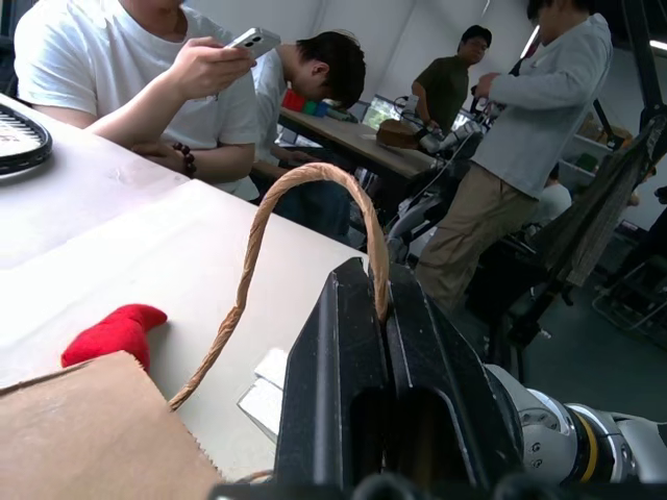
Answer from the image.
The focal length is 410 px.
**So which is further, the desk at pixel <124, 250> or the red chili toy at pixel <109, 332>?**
desk

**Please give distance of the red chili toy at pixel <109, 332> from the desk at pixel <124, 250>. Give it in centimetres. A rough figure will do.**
17

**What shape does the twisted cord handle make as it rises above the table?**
An upside-down U, or arch

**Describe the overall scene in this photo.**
A black robot gripper holds the twisted handle of a brown paper bag over a white table, with a soft red object lying next to the bag. Behind it, several people sit or stand in a room with tables and equipment. One person in a white T-shirt is holding a phone.

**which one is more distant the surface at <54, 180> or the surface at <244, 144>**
surface at <244, 144>

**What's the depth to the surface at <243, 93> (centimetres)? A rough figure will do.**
95

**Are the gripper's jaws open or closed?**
The gripper's jaws are closed.

